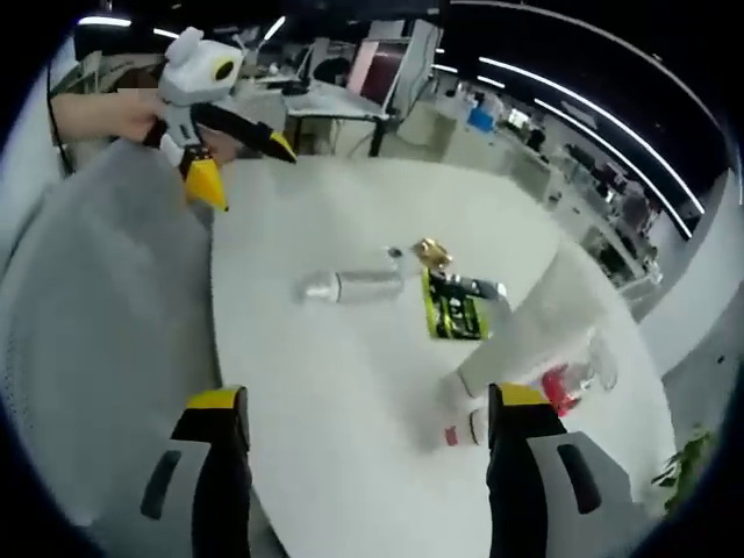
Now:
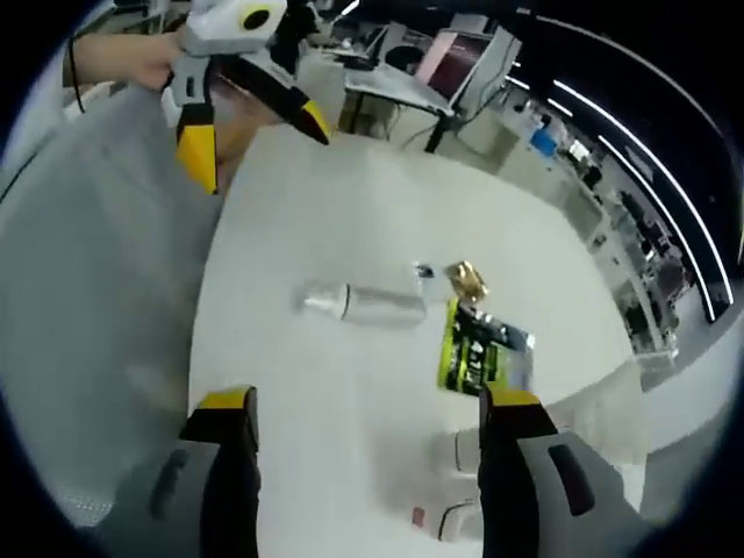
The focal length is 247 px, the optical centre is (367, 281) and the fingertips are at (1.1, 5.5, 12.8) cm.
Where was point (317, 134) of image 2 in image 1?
[286, 156]
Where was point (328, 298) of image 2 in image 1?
[323, 286]
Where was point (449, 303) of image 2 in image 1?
[421, 273]
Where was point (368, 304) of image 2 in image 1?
[356, 285]
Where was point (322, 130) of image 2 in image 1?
[289, 153]
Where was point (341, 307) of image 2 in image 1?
[335, 292]
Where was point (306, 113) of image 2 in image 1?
[274, 141]
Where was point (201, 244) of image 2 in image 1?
[201, 268]
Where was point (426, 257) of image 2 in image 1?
[393, 242]
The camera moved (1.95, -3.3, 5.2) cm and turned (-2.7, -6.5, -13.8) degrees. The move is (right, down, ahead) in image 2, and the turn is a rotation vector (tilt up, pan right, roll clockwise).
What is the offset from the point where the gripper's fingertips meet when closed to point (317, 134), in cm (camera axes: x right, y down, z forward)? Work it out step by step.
In image 1: (286, 156)
Lens distortion: large, but it mostly cancels out here
Without the rotation = (286, 156) rotated by (2.7, 6.5, 13.8) degrees = (347, 132)
Parallax in x = 347 - 317 = 30 px
Pixels from centre = 347 - 367 = -20 px
Depth = (focal length * move right - pixels from centre * move ahead) / parallax = (247 * 1.95 - (-20) * 5.2) / 30 = (481.65 - (-104)) / 30 = 585.65 / 30 = 19.5 cm
Right of the camera ≈ -4.5 cm
Down from the camera ≈ -13.5 cm
Offset = (right, down, depth) - fingertips = (-4.5, -13.5, 19.5) - (1.1, 5.5, 12.8) = (-5.6, -19.0, 6.7) cm
Would closing now pinch that exact spot? no
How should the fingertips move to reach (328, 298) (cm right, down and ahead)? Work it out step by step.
In image 1: (323, 286)
Lens distortion: small
Without the rotation = (323, 286) rotated by (2.7, 6.5, 13.8) degrees = (353, 267)
Parallax in y = 267 - 298 = -31 px
Pixels from centre = 267 - 281 = -14 px
Depth = (focal length * move down - pixels from centre * move ahead) / parallax = (247 * (-3.3) - (-14) * 5.2) / (-31) = (-815.1 - (-72.8)) / (-31) = -742.3 / (-31) = 23.9 cm
Right of the camera = (x - centre x) * depth / focal length = (328 - 367) * 23.9 / 247 = -3.8 cm
Down from the camera = (y - centre y) * depth / focal length = (298 - 281) * 23.9 / 247 = 1.6 cm
Offset = (right, down, depth) - fingertips = (-3.8, 1.6, 23.9) - (1.1, 5.5, 12.8) = (-4.9, -3.9, 11.1) cm
Would closing now pinch that exact spot? no
